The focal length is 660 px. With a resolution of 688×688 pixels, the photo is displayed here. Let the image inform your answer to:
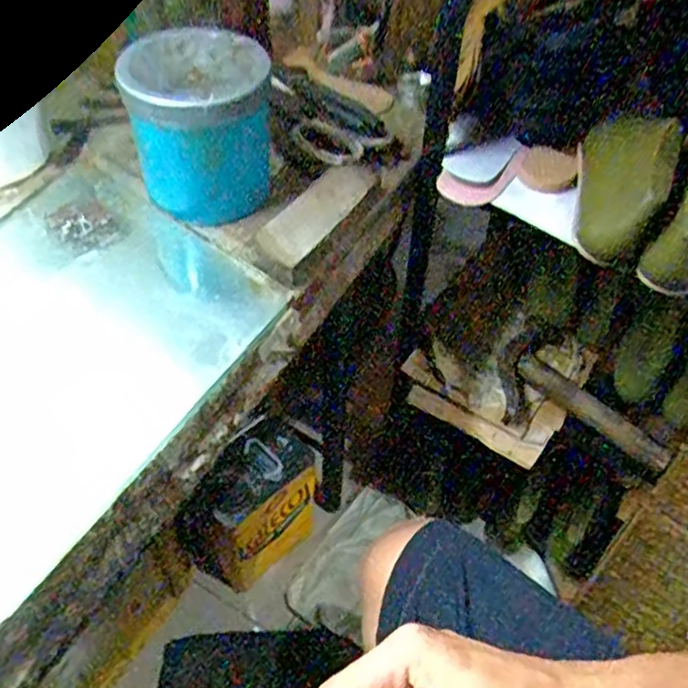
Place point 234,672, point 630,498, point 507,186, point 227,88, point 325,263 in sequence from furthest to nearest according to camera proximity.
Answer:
point 234,672
point 630,498
point 507,186
point 325,263
point 227,88

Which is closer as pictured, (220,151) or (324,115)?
(220,151)

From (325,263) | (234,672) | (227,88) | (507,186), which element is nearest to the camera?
(227,88)

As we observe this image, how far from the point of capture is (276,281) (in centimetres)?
54.5

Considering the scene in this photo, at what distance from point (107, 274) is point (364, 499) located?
2.276 feet

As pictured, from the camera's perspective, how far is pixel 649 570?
0.836m

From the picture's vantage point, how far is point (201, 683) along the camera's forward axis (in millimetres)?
949

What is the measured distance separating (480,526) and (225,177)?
0.721 m

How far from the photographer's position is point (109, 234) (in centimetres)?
57.8

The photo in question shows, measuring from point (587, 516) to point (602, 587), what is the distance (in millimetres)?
92

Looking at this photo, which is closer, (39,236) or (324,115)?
(39,236)

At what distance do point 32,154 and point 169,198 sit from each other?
179 millimetres

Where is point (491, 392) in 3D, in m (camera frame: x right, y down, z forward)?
(0.188, 0.062, 0.846)

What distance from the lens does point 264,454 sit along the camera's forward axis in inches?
35.68

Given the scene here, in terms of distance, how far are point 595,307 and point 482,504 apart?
37.2cm

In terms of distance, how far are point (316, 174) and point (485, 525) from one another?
0.651 metres

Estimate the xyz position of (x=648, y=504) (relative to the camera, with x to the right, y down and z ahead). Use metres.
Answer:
(0.371, 0.195, 0.809)

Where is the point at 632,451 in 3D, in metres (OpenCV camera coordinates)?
(0.346, 0.128, 0.795)

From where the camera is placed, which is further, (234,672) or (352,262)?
(234,672)

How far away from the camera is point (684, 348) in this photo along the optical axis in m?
0.759

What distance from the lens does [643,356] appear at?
81.8cm

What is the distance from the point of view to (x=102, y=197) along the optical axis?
0.602m

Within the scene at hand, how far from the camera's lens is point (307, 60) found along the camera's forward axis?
0.784m
